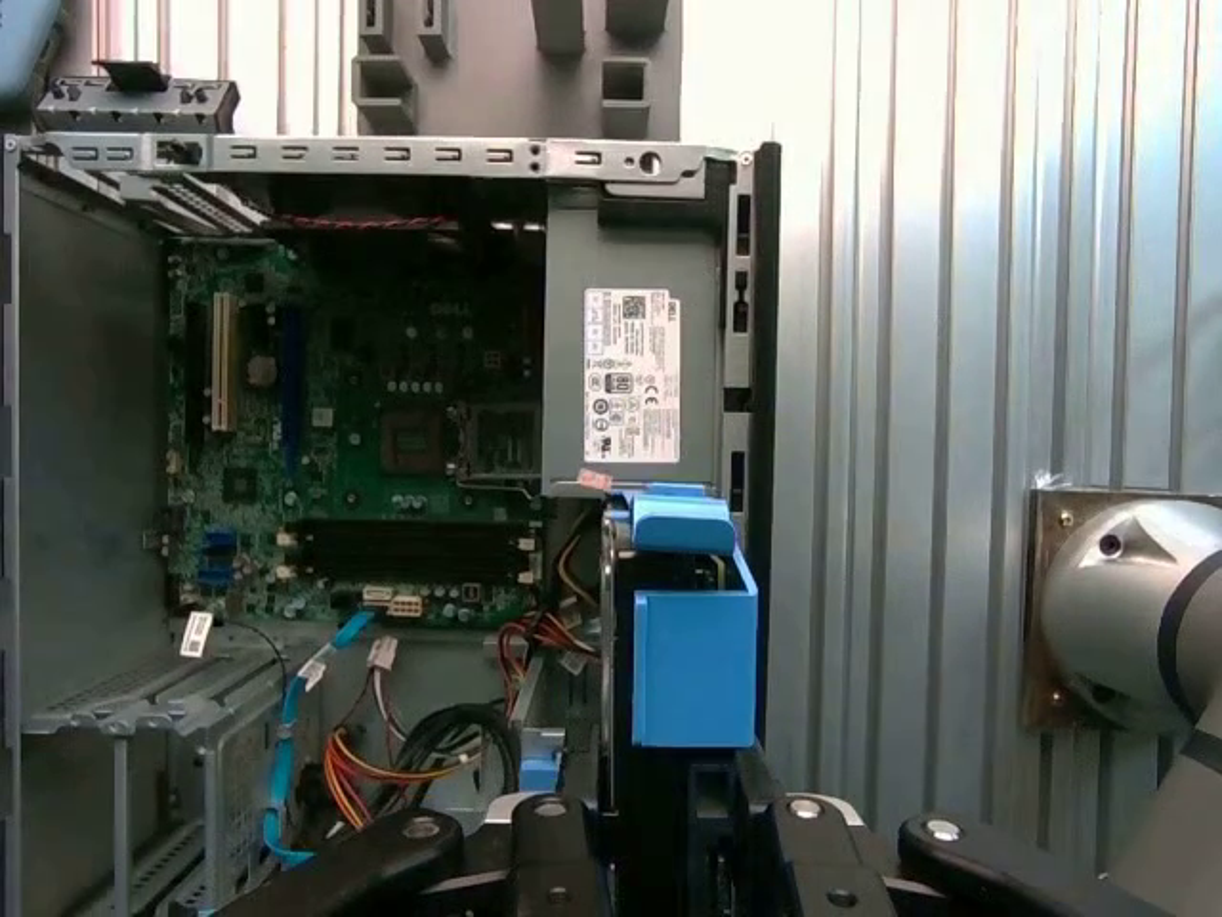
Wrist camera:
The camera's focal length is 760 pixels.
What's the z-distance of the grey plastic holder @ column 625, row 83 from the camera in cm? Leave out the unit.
45
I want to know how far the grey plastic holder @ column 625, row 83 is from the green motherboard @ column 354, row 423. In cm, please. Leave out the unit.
27
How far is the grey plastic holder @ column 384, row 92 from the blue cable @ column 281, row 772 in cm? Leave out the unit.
41
